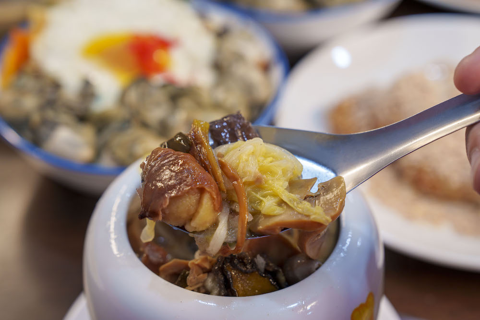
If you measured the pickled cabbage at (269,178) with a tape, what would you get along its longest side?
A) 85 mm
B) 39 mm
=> B
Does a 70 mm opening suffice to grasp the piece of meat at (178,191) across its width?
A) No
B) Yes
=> B
